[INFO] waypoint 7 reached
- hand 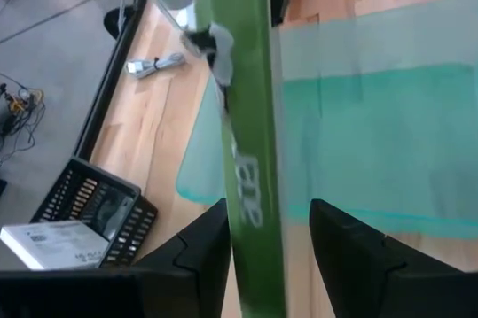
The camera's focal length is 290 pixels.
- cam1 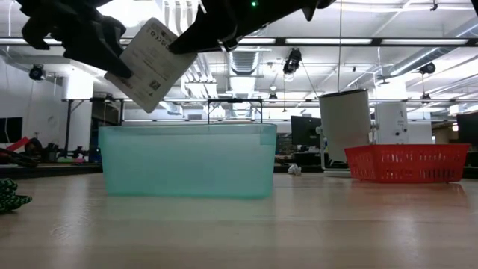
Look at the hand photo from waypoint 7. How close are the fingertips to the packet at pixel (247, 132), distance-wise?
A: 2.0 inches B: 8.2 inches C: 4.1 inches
A
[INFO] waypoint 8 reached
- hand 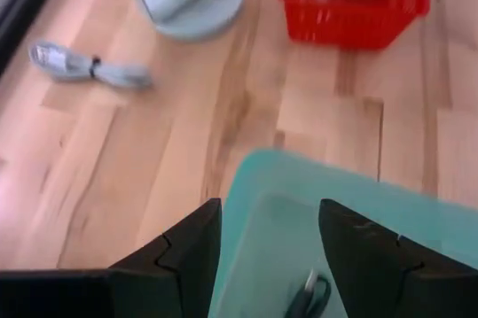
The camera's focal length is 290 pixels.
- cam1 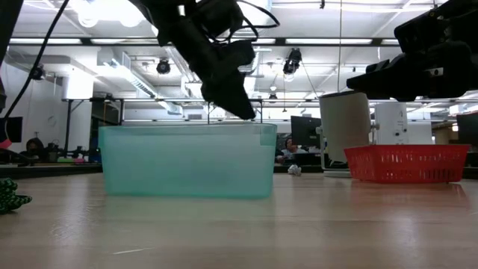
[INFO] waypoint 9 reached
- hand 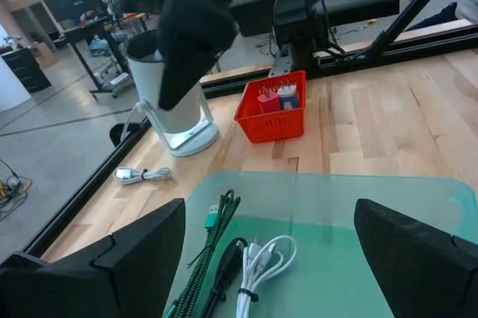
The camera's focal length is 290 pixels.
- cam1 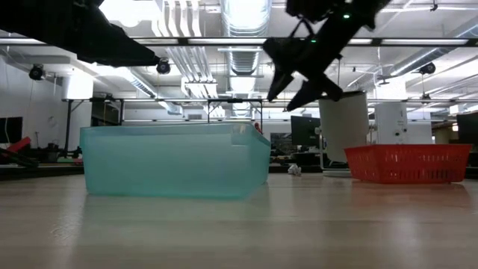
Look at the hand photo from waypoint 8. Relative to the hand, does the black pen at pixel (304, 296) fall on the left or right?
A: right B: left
A
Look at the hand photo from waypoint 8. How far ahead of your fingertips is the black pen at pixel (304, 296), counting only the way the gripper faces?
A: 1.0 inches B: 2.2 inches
B
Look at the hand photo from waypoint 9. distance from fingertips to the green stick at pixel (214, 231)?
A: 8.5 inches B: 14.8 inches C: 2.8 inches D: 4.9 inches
A
